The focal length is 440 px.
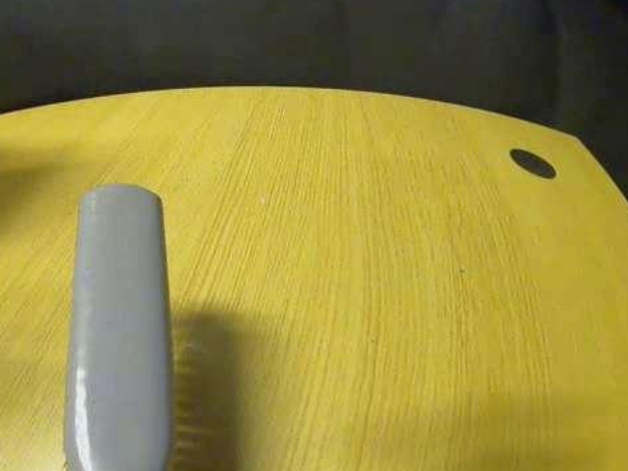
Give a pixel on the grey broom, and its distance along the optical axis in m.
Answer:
[118, 361], 0.098 m

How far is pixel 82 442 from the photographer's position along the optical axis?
3.17 inches

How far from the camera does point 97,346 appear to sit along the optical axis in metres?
0.098

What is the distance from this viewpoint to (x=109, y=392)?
9.2 cm

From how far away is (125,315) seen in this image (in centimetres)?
10.7

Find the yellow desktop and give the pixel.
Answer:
(396, 348)
